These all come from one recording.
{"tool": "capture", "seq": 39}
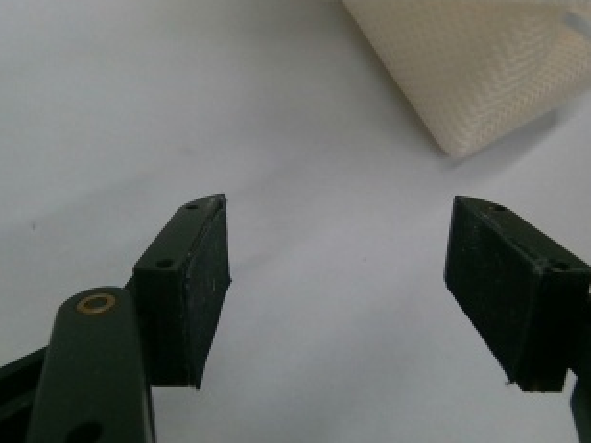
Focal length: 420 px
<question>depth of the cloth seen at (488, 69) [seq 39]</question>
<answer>0.163 metres</answer>
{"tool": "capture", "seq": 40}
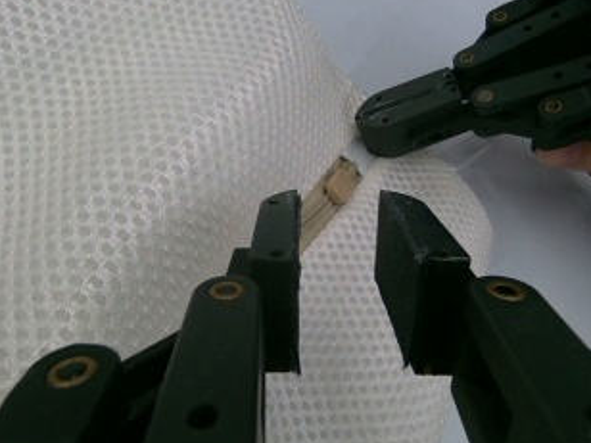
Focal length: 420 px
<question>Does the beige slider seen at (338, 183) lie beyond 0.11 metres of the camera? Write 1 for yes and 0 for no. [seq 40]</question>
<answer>1</answer>
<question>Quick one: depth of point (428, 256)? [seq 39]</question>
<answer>0.180 metres</answer>
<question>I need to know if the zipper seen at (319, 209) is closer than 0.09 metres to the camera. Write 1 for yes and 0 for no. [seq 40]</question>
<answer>0</answer>
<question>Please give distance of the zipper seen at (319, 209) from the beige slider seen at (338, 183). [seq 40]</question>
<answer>0.013 metres</answer>
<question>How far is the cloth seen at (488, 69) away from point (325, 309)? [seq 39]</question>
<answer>0.114 metres</answer>
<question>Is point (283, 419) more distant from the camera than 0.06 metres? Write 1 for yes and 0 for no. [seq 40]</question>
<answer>1</answer>
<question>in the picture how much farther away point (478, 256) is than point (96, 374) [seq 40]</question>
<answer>0.114 metres</answer>
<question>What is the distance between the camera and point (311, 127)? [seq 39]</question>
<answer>0.182 metres</answer>
